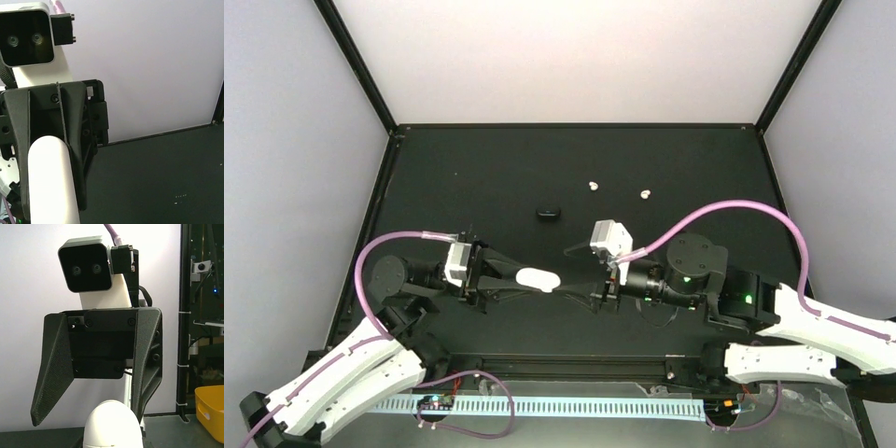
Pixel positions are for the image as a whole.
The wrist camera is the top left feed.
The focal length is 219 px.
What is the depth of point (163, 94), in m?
0.793
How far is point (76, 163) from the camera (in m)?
0.144
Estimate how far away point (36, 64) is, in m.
0.175
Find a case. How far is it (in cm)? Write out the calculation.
Position in the image: (53, 191)
Edges: (29, 190), (74, 188)
Apparent size = √((74 − 29)² + (190 − 188)²) = 45 px
True size ≈ 2.4 cm
Depth = focal length × true size / apparent size = 219 × 2.4 / 45 = 11.7 cm
